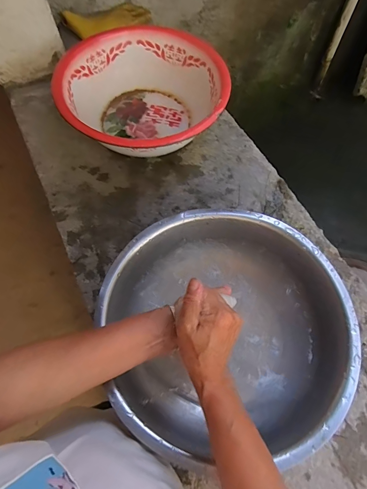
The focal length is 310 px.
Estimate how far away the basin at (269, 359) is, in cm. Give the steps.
Endpoints: (94, 319), (357, 319)
Actual span ≈ 40.0 cm
Span in pixels = 357 - 94 = 263 px
Distance from the camera = focal length × actual span / span in pixels = 310 × 40.0 / 263 = 47.1 cm
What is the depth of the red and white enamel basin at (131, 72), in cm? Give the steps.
Endpoints: (50, 89), (231, 89)
Actual span ≈ 40.5 cm
Span in pixels = 231 - 50 = 181 px
Distance from the camera = focal length × actual span / span in pixels = 310 × 40.5 / 181 = 69.4 cm
